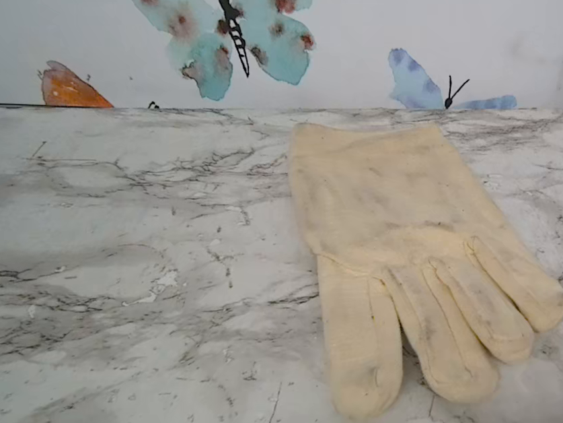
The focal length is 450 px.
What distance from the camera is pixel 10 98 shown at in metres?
0.515

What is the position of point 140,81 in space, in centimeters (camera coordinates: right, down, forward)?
(-11.7, -10.8, 48.6)

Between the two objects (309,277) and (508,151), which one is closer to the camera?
(309,277)

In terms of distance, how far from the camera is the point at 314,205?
30.1 centimetres

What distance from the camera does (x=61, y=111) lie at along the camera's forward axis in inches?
18.34

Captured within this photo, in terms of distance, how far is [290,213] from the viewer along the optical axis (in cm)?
32.0

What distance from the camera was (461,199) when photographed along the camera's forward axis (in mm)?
292

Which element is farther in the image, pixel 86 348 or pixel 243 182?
pixel 243 182

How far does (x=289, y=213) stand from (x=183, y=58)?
0.214 metres

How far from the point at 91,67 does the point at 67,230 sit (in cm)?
20.6

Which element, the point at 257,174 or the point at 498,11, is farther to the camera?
the point at 498,11

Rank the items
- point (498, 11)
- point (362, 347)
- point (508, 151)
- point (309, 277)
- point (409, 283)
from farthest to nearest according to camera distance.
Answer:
point (498, 11)
point (508, 151)
point (309, 277)
point (409, 283)
point (362, 347)

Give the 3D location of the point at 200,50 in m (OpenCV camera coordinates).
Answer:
(-0.063, -0.132, 0.462)

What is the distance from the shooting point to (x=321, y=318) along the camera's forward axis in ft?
0.795

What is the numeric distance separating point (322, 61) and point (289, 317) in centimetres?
27.0

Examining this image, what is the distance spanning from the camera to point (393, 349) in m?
0.204

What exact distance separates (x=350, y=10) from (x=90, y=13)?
216mm

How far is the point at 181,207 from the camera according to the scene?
1.108 ft

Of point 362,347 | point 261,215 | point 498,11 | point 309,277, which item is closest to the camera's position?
point 362,347

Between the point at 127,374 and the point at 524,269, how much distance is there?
0.204m

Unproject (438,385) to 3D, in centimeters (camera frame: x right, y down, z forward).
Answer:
(6.7, 7.2, 18.5)

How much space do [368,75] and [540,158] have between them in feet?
0.592

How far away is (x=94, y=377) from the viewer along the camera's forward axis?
23.8 cm
